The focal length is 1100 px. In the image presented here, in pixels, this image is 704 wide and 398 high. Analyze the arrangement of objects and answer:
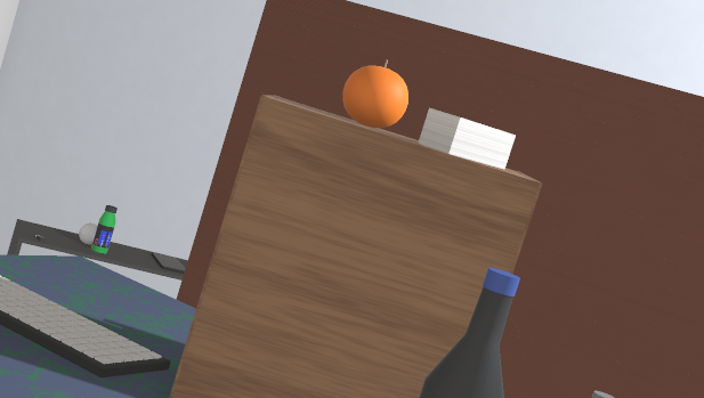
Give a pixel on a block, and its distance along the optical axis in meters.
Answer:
(466, 138), 1.287 meters

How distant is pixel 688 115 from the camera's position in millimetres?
1809

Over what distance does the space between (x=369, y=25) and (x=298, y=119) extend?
86.7cm

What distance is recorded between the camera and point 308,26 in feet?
7.03

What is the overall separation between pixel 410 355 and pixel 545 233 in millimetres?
695

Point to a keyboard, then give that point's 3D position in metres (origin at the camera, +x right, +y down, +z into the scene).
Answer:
(42, 322), at (-0.397, 0.158, 1.413)

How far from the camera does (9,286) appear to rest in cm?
152.5

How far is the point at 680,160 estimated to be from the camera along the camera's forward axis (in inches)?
71.29

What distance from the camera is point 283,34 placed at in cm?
216.7

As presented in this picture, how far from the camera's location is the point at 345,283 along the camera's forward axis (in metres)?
1.27

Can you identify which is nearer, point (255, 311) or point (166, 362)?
point (255, 311)

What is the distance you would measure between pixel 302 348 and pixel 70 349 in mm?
295

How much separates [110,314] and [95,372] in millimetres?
297

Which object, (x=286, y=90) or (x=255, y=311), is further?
(x=286, y=90)

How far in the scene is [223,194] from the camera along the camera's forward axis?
87.04 inches

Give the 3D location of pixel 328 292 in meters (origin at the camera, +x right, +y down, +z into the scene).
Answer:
(-0.028, 0.108, 1.272)

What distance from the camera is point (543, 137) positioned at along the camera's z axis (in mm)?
1917

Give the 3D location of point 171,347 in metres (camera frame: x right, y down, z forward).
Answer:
(-0.253, 0.208, 1.543)
